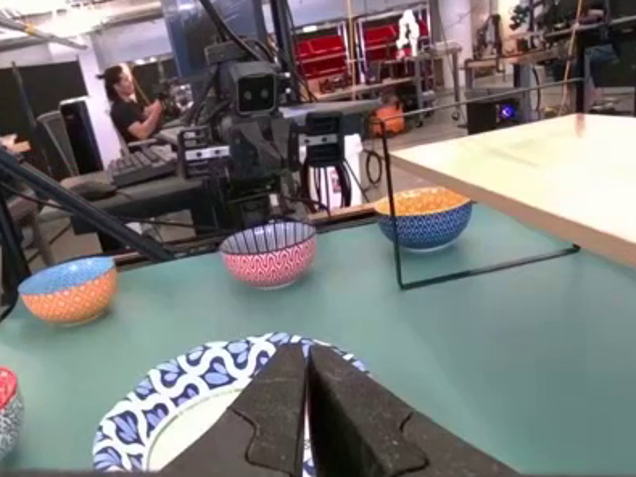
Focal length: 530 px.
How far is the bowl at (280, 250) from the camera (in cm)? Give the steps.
Physical size ≈ 10.8 cm
Opposite edges: (227, 268), (314, 244)
Apparent size = √((314 - 227)² + (268 - 244)²) = 90 px
Depth = focal length · physical size / apparent size = 530 · 10.8 / 90 = 63.6 cm
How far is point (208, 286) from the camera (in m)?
0.681
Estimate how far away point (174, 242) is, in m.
0.846
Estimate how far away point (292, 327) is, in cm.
53.1
